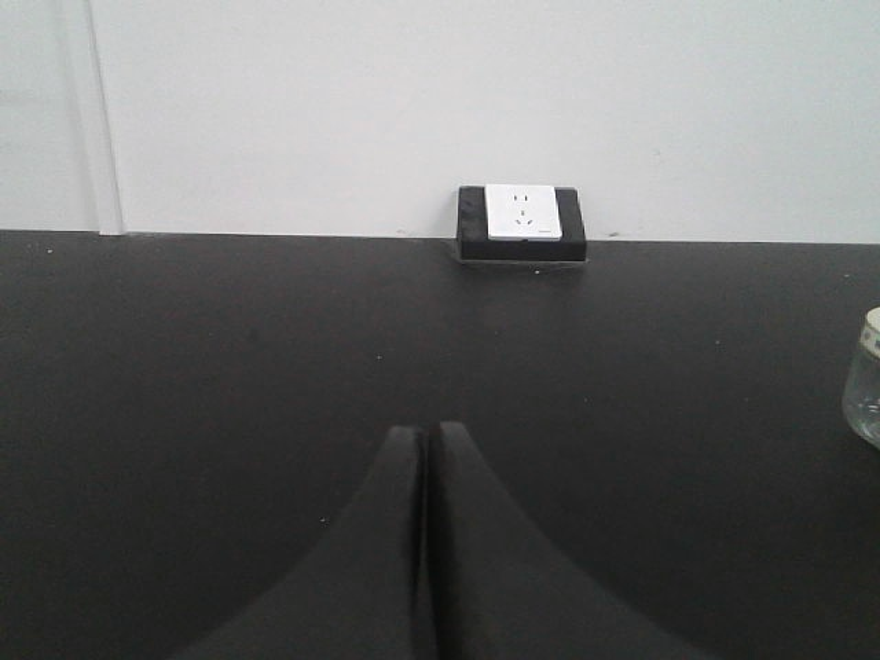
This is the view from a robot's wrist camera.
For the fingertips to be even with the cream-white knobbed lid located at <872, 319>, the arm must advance 29.2 cm.
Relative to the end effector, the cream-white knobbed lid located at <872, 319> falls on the right.
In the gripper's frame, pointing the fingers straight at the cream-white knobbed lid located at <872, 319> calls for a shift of 28.9 cm to the right and 9.8 cm down.
